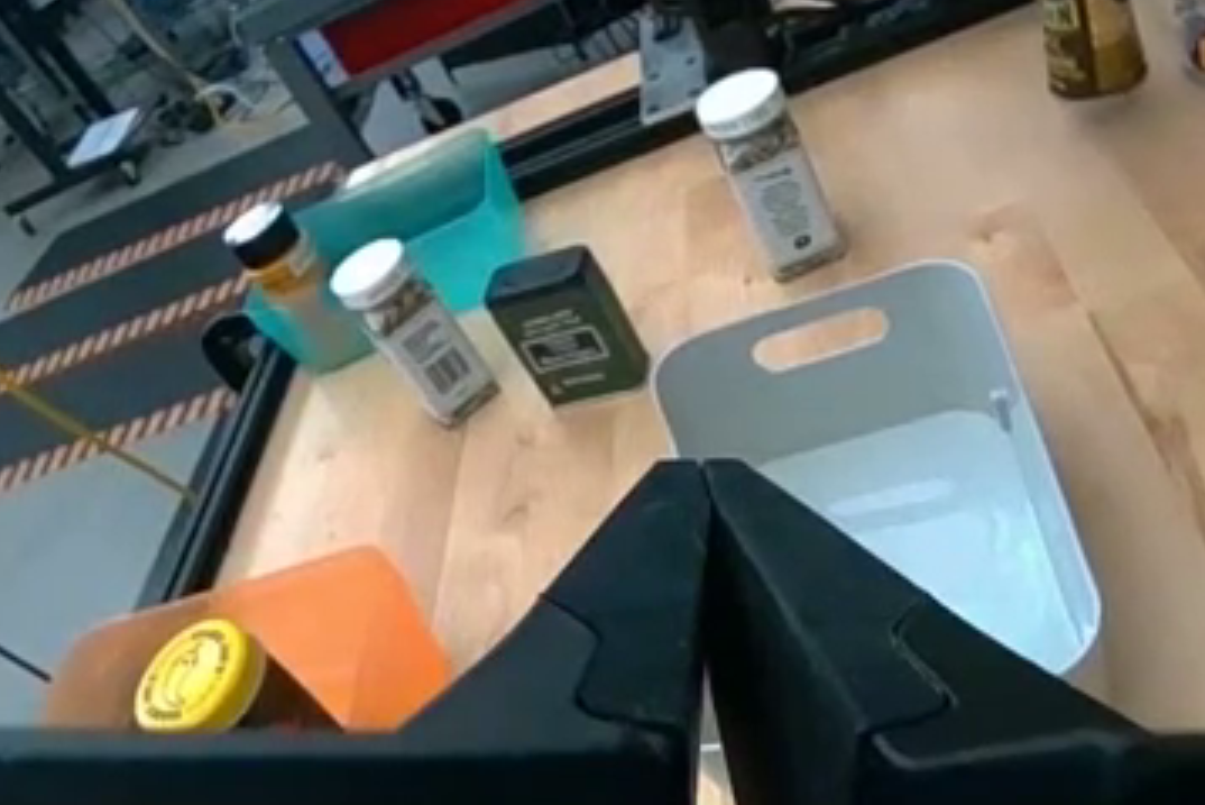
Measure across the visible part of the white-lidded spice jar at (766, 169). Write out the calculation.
Real size ≈ 11.3 cm
Edges: (728, 75), (806, 269)
Apparent size = √((806 − 728)² + (269 − 75)²) = 209 px
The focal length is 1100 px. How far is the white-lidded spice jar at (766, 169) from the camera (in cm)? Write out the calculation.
Depth = focal length × real size ÷ apparent size = 1100 × 11.3 ÷ 209 = 59.5 cm
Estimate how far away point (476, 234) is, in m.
0.700
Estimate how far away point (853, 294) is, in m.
0.450
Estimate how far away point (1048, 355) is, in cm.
48.0
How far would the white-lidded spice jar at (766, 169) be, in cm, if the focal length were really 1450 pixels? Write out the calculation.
Depth = focal length × real size ÷ apparent size = 1450 × 11.3 ÷ 209 = 78.4 cm
